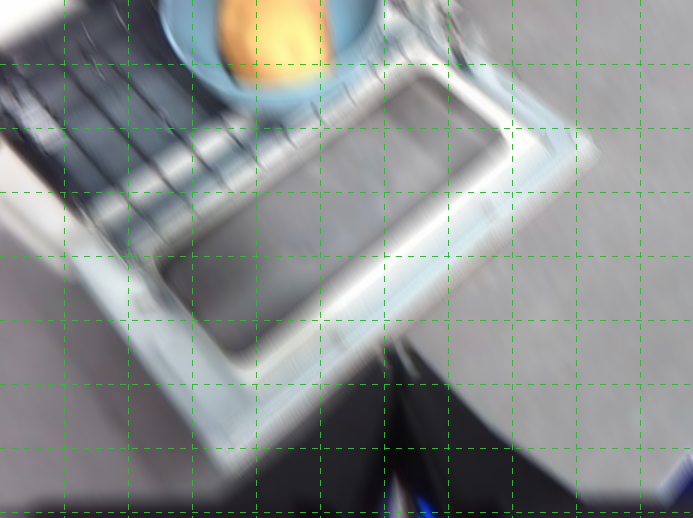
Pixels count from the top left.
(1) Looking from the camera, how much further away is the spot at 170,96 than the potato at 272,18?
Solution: The extra depth of the spot at 170,96 over the potato at 272,18 is 10.4cm.
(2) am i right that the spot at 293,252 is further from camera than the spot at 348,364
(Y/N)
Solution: Y.
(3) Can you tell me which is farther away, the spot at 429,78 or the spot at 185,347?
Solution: As for the spot at 429,78 and the spot at 185,347, the farther away is the spot at 429,78.
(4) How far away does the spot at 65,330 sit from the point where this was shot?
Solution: The distance from the camera to the spot at 65,330 comes out to 45.2cm.
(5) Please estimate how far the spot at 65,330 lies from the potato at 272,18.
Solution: Between the spot at 65,330 and the potato at 272,18, the distance is 23.4cm.
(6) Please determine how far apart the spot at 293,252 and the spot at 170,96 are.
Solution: The real-world distance between the spot at 293,252 and the spot at 170,96 is approximately 14.7cm.
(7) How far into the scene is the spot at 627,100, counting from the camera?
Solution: In this image, the depth of the spot at 627,100 is roughly 48.8cm.
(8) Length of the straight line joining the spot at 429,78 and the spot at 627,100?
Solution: Straight-line distance, the spot at 429,78 to the spot at 627,100: 14.6cm.
